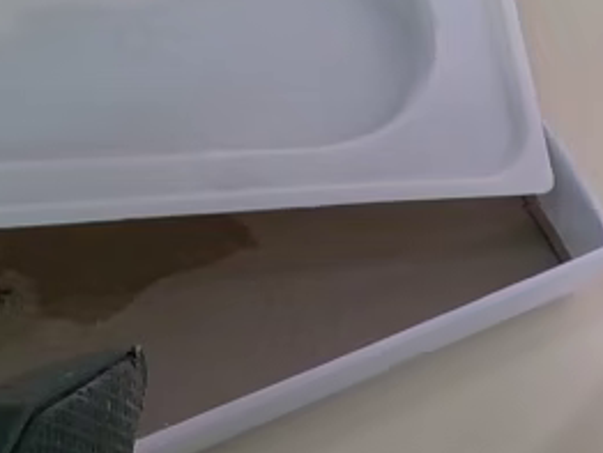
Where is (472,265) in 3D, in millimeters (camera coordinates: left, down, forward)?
(-39, 9, 205)

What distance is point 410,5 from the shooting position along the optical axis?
0.213 m

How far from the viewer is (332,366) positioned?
7.04 inches

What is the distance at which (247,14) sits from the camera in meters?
0.201

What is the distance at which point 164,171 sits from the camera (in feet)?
0.569

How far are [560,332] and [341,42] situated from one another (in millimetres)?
83

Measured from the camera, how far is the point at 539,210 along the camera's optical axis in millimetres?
213

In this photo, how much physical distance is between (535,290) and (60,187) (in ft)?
0.330

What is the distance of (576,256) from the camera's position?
0.207 m

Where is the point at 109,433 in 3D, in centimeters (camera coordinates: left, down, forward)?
(1.9, 2.0, 8.9)

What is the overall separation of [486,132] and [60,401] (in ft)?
0.472

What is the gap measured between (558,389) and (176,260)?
8.9 centimetres

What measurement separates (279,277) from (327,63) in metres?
0.048

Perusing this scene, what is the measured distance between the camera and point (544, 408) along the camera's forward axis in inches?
7.75

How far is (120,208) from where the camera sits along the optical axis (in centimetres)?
16.8

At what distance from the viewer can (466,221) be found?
0.209m

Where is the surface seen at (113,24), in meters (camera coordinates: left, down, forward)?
(0.037, -0.040, 0.189)
